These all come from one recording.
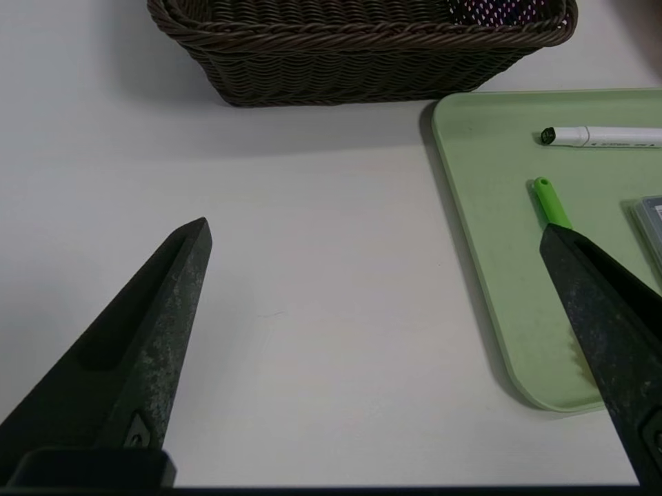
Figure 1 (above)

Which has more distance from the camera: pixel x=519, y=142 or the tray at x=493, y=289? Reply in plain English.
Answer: It's pixel x=519, y=142.
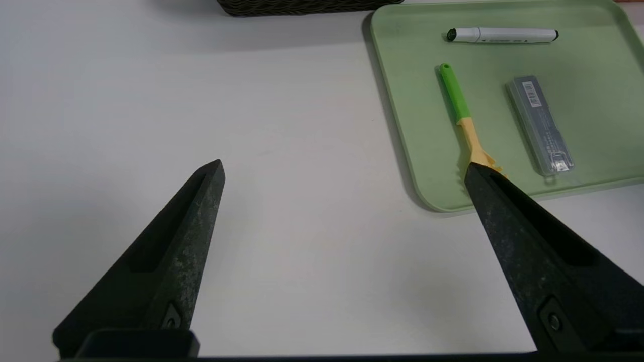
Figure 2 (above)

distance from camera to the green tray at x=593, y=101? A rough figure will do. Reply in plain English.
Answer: Approximately 408 millimeters.
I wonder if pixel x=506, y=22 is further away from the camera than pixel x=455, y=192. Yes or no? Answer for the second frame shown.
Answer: Yes.
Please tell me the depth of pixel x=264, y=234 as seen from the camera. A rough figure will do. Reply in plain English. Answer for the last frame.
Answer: Pixel x=264, y=234 sits about 307 millimeters away.
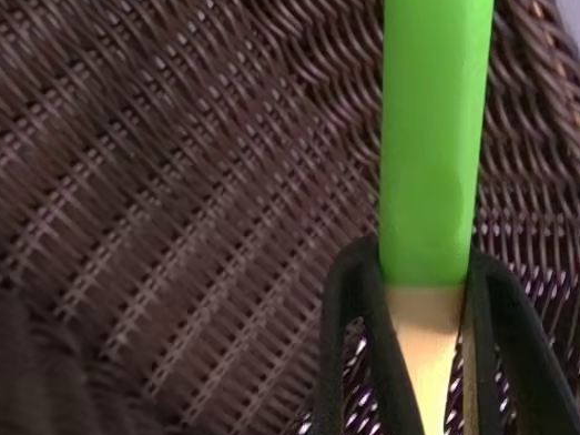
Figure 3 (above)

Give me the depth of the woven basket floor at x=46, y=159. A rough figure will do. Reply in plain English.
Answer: Maybe 227 millimeters.
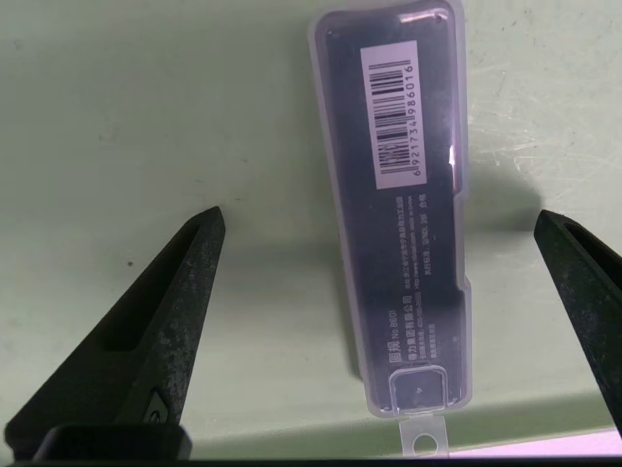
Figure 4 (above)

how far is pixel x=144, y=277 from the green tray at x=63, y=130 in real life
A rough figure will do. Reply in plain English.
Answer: Best guess: 55 millimeters.
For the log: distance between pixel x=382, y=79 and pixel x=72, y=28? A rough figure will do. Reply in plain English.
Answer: approx 78 millimeters
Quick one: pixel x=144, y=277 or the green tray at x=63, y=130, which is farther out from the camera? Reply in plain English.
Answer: The green tray at x=63, y=130 lies farther out.
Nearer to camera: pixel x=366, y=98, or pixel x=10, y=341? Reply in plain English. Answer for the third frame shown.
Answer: It's pixel x=10, y=341.
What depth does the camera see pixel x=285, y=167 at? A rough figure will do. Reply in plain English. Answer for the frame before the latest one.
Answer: About 282 millimeters from the camera.
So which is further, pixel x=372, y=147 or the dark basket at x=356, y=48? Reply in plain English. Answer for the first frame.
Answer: My answer is pixel x=372, y=147.
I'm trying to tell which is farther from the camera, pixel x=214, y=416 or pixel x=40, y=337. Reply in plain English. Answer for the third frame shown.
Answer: The more distant is pixel x=214, y=416.
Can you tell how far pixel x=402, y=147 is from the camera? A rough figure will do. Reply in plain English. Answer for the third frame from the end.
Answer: I'd say 355 millimeters.
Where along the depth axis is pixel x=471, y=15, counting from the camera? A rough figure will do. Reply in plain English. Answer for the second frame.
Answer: Maybe 427 millimeters.
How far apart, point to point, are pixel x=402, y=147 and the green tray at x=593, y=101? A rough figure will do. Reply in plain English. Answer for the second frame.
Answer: Straight line: 271 millimeters.
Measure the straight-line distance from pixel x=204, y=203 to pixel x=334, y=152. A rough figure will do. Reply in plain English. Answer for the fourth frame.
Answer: Around 44 millimeters, point to point.
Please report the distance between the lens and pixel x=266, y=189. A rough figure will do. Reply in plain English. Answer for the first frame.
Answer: 337 millimeters, roughly.
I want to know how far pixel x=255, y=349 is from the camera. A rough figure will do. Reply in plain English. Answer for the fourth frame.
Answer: 147 millimeters or so.
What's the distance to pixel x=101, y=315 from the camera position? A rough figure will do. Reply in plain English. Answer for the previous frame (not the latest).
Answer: It's roughly 241 millimeters from the lens.
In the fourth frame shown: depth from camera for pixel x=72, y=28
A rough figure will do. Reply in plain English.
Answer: It's 109 millimeters away.
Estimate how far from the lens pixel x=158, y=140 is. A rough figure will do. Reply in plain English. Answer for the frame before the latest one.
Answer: That's 249 millimeters.
